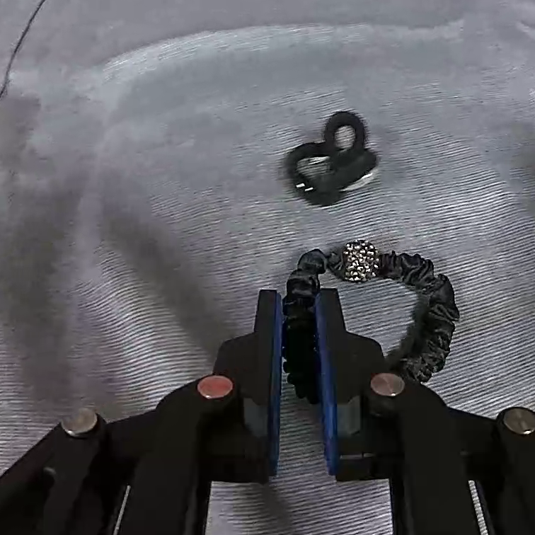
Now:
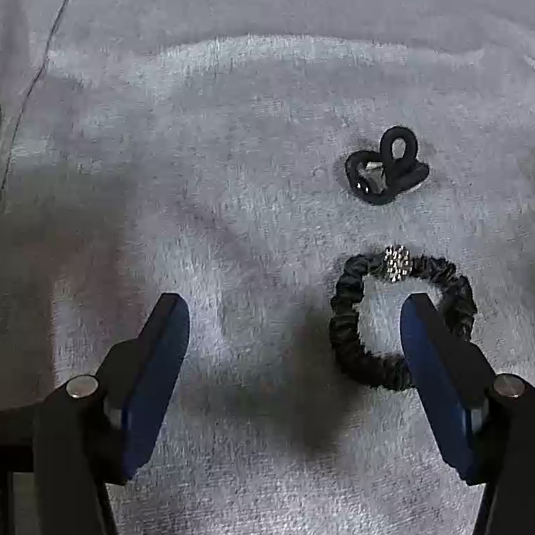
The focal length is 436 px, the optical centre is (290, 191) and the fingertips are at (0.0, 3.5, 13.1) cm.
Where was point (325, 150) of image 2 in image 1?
[267, 147]
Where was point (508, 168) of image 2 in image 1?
[492, 150]
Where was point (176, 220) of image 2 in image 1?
[104, 233]
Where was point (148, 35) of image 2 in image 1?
[103, 45]
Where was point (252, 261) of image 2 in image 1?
[175, 274]
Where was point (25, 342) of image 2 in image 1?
out of view
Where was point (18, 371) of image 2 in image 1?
out of view
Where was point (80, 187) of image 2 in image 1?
[22, 205]
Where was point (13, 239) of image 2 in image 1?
out of view
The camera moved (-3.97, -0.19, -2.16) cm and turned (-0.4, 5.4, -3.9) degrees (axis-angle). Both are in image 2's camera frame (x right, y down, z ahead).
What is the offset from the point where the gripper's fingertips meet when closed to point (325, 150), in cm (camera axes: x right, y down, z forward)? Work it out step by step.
In image 1: (267, 147)
Lens distortion: small
Corrected for the turn = (267, 147) rotated by (0.4, -5.4, 3.9) degrees = (229, 141)
Parallax in x = 229 - 325 = -96 px
Pixels from centre = 229 - 290 = -61 px
Depth = (focal length * move right - pixels from centre * move ahead) / parallax = (436 * (-3.97) - (-61) * (-2.16)) / (-96) = (-1730.92 - 131.76) / (-96) = -1862.68 / (-96) = 19.4 cm
Right of the camera = (x - centre x) * depth / focal length = (325 - 290) * 19.4 / 436 = 1.6 cm
Down from the camera = (y - centre y) * depth / focal length = (150 - 191) * 19.4 / 436 = -1.8 cm
Offset = (right, down, depth) - fingertips = (1.6, -1.8, 19.4) - (0.0, 3.5, 13.1) = (1.6, -5.3, 6.3) cm
Would closing now pinch that exact spot? no
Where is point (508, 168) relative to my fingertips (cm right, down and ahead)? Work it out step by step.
In image 1: (492, 150)
Lens distortion: too large to triangulate
Depth ~ 20.1 cm
Right of the camera ~ 11.0 cm
Down from the camera ~ -1.2 cm
Offset = (right, down, depth) - fingertips = (11.0, -1.2, 20.1) - (0.0, 3.5, 13.1) = (11.0, -4.7, 7.0) cm
Would closing now pinch that exact spot? no
